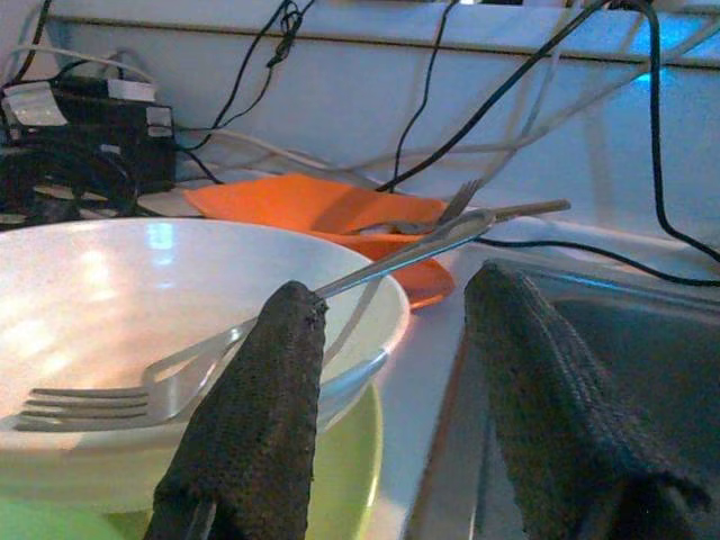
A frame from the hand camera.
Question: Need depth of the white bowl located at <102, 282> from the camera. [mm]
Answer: Roughly 190mm from the viewpoint.

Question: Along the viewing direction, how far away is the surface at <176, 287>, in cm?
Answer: Approximately 20.4cm.

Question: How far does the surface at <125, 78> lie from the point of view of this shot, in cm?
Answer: That's 58.3cm.

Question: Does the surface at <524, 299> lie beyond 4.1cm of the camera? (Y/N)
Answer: Y

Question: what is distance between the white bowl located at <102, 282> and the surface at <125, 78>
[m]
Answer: Best guess: 0.510m.

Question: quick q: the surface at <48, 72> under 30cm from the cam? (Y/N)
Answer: N

